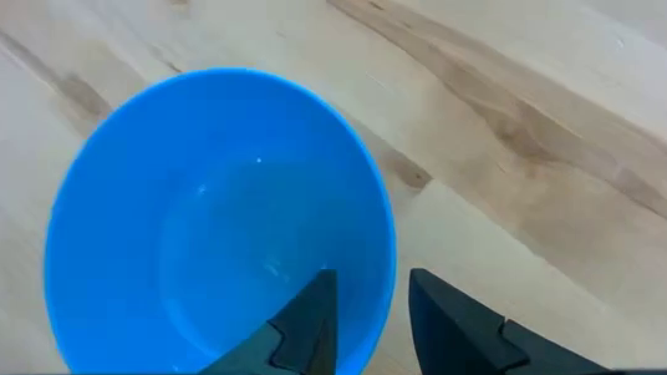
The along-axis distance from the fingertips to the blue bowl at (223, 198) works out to 0.07 m.
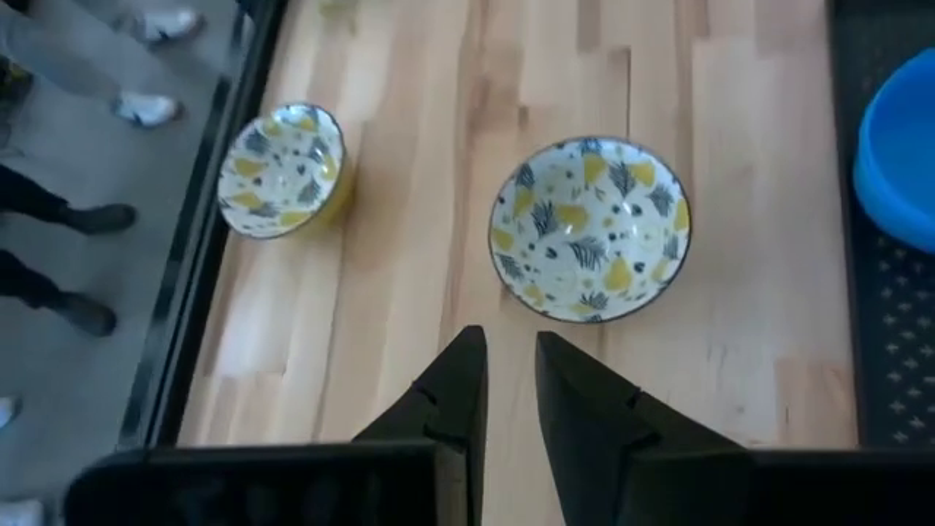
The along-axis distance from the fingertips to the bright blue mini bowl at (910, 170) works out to 0.19 m.
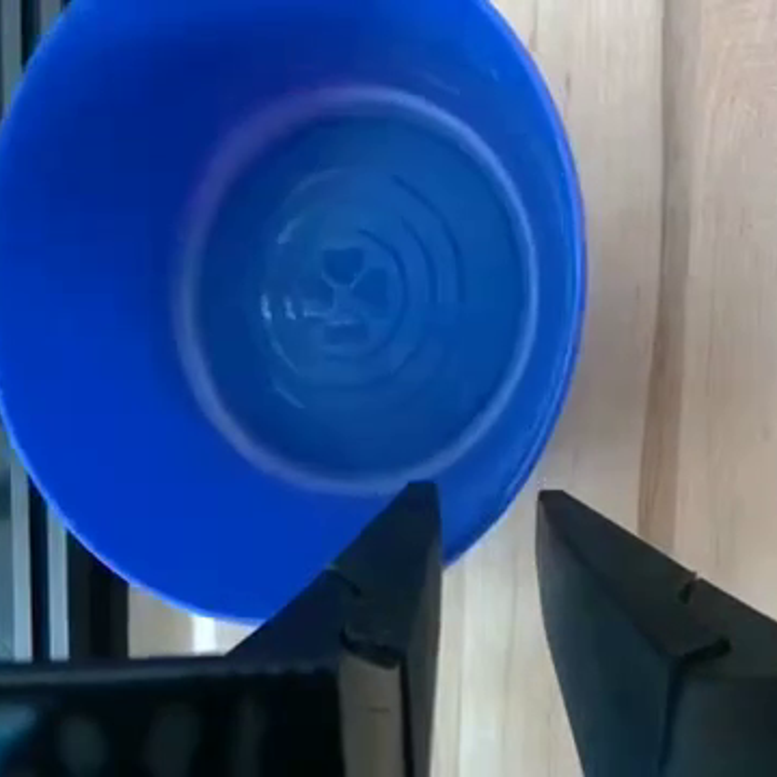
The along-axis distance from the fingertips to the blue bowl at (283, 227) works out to 0.07 m.
